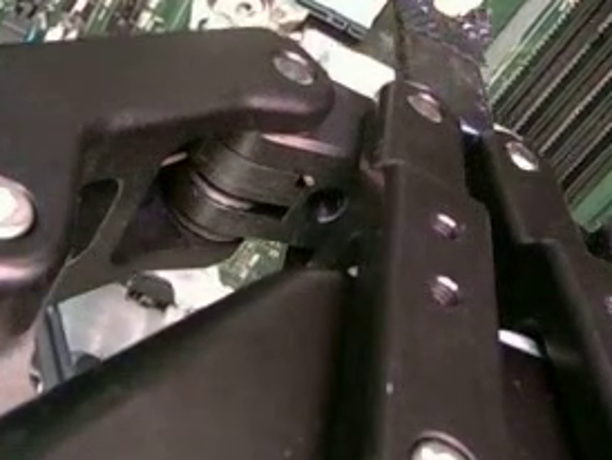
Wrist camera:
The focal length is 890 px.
Operator: the depth at the spot at (434, 85) in inches? Format: JSON
Robot: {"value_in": 5.4}
Operator: Estimate the distance between the camera and the spot at (128, 197). Give it in inches. Format: JSON
Robot: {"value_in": 4.0}
Operator: Estimate how far from the lens the spot at (119, 45) is. Give it in inches. Format: JSON
Robot: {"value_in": 3.9}
Operator: camera to the spot at (72, 18) distance pls
Give it in inches. Format: JSON
Robot: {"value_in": 7.9}
Operator: Let me check the distance from the spot at (128, 197) to the spot at (30, 126). Give it in inches. Format: JSON
Robot: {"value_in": 0.9}
Operator: Quick check: how far is the spot at (72, 18) from the spot at (559, 358) in inches? Format: JSON
Robot: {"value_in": 5.9}
Operator: What is the distance between the camera and the spot at (30, 126) in inches? Format: JSON
Robot: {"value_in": 3.2}
